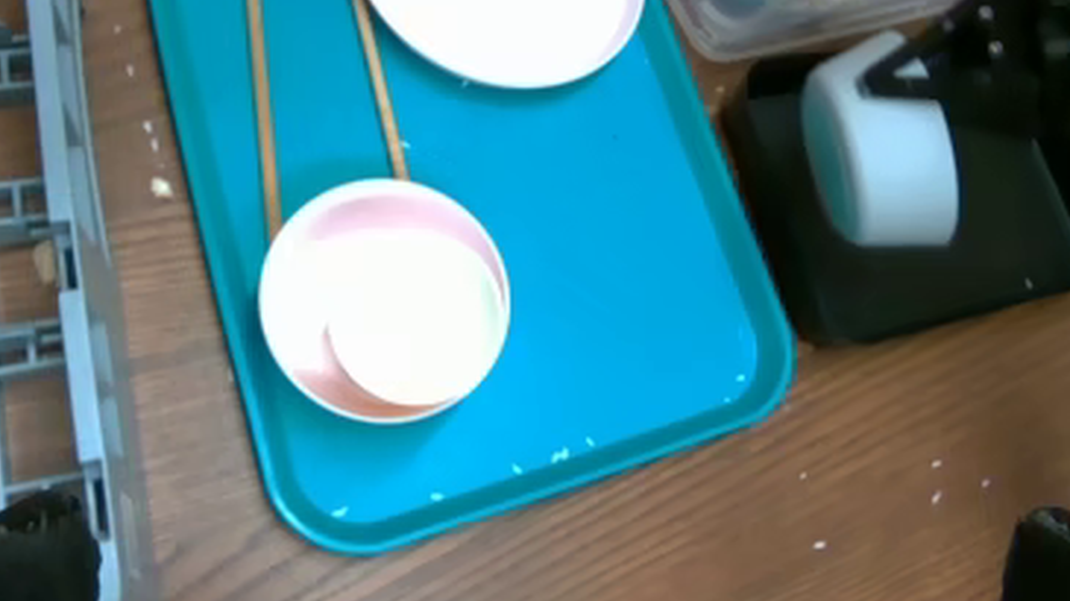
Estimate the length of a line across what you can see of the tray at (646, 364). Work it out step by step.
Physical size ≈ 30.3 cm
Opposite edges: (201, 224), (684, 67)
Size in pixels = √((684 − 201)² + (224 − 67)²) = 508 px
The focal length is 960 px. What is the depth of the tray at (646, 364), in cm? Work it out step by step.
Depth = focal length × physical size ÷ size in pixels = 960 × 30.3 ÷ 508 = 57.3 cm
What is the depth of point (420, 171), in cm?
53.5
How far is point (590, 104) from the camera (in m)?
0.586
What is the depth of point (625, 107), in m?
0.593
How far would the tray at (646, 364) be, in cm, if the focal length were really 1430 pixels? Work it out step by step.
Depth = focal length × physical size ÷ size in pixels = 1430 × 30.3 ÷ 508 = 85.3 cm
